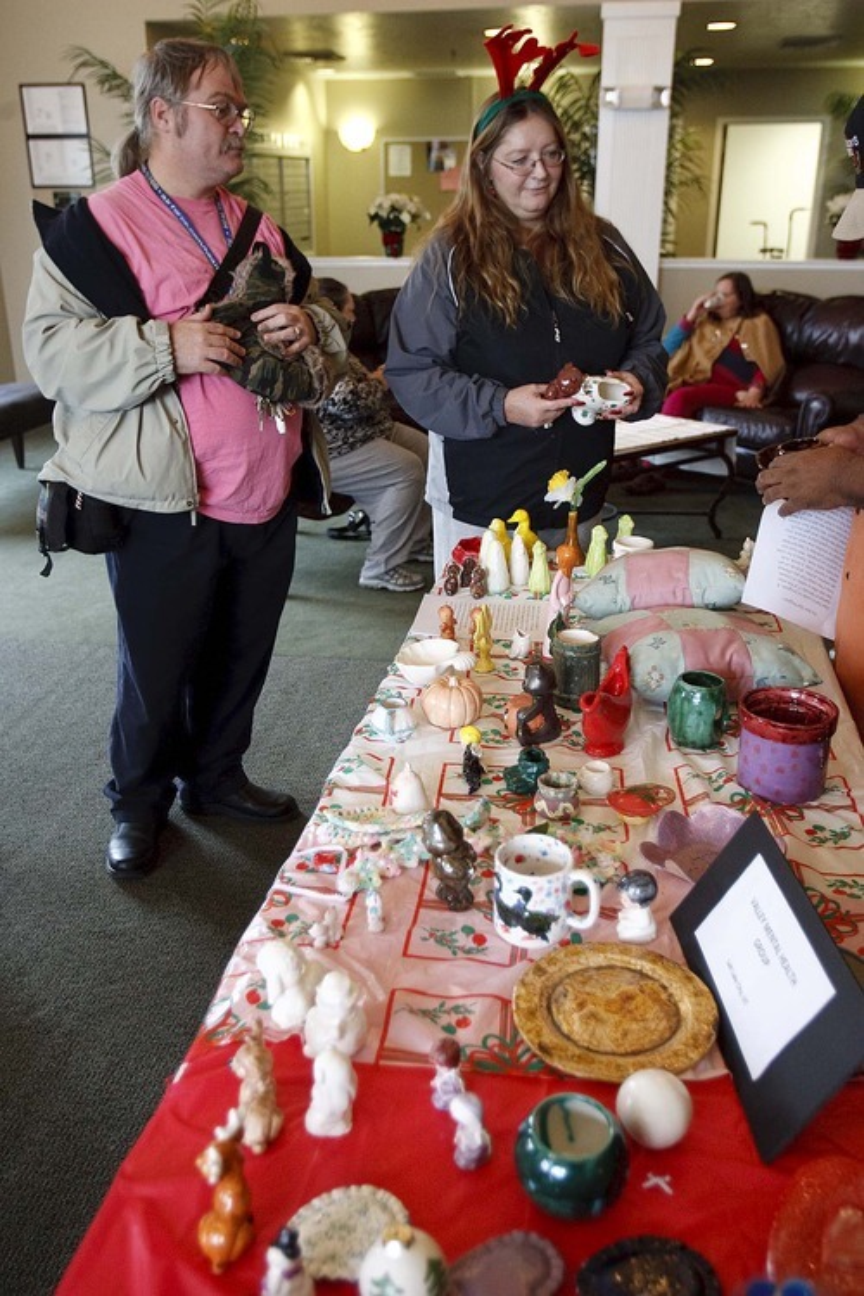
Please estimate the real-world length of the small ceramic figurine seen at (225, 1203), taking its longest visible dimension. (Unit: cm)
13.1 cm
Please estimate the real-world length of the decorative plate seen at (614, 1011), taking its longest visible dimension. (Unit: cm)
22.9 cm
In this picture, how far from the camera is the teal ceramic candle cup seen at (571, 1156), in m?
1.393 m
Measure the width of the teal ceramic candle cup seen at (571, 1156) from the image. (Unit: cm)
10.8 cm
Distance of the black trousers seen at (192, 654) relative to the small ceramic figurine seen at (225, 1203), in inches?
71.1 in
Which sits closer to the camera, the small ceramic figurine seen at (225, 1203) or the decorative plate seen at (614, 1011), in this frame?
the small ceramic figurine
